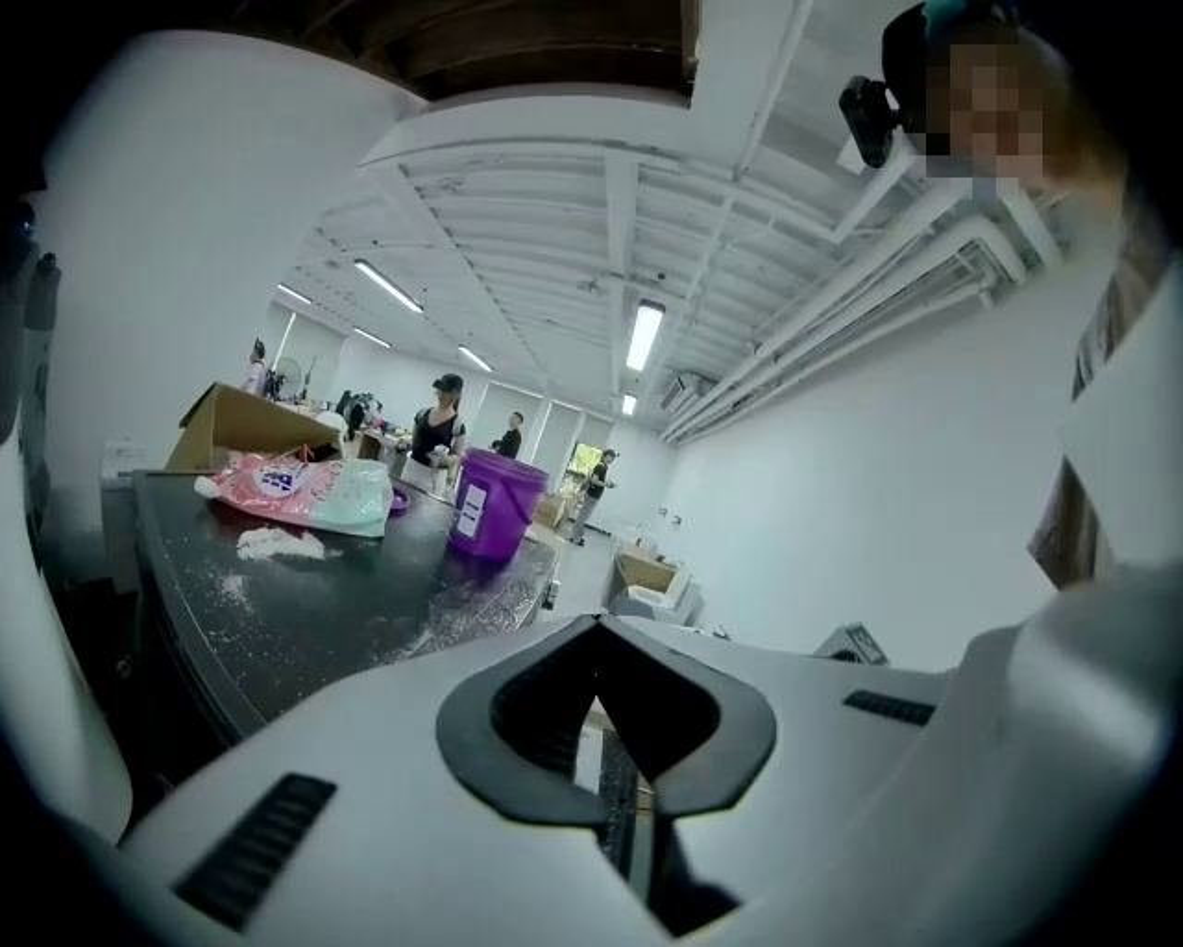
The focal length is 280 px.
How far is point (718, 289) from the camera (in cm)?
171.9
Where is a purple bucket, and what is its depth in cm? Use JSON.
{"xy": [500, 494], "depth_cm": 43.0}
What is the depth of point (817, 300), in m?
1.033
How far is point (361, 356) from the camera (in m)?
3.737
